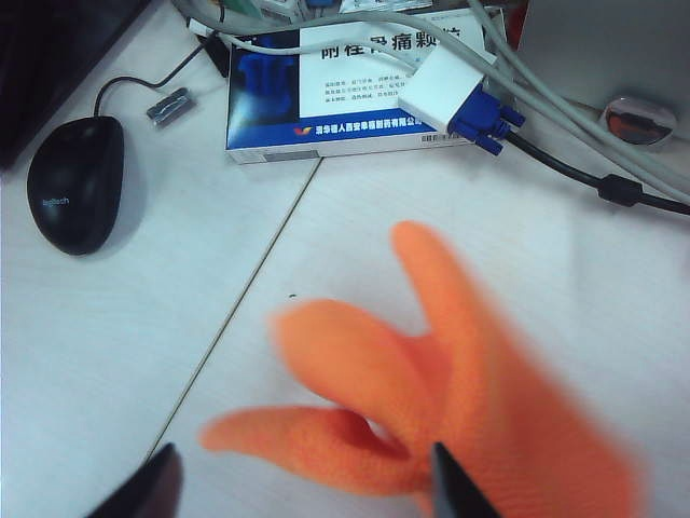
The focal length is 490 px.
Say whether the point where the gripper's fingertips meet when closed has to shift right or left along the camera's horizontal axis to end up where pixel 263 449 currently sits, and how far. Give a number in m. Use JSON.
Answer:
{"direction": "left", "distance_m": 0.042}

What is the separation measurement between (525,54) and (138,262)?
30.6 cm

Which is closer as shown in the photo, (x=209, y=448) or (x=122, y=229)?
(x=209, y=448)

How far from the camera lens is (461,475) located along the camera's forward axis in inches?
3.35

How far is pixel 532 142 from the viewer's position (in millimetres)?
340

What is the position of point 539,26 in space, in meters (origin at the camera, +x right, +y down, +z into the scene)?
(0.115, -0.141, 0.300)

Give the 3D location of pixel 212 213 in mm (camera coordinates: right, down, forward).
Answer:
(-102, -33, 363)

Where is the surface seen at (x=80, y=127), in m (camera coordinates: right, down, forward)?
(-0.204, -0.098, 0.372)

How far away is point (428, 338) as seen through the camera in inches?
11.89

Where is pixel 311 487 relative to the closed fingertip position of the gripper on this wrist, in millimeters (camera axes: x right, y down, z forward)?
(-15, 102, 204)

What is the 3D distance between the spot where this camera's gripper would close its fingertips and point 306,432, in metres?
0.181

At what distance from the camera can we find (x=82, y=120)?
15.00 inches

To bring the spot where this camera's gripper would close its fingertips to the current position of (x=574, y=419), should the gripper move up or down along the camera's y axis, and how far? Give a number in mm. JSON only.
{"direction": "down", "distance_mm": 55}

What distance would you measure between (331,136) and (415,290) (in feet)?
0.399

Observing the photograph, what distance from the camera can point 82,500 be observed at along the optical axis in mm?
318

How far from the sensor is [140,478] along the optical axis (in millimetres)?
80

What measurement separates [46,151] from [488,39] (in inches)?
12.88

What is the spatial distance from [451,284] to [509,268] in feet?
0.135

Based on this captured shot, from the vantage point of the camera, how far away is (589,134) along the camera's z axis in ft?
0.995

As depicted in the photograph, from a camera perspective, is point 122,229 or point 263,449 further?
point 122,229

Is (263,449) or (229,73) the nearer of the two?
(263,449)

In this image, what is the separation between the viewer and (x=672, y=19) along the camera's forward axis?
25.2cm

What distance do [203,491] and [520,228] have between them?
264 millimetres

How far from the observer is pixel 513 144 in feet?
1.038

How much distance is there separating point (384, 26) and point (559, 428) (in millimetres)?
291
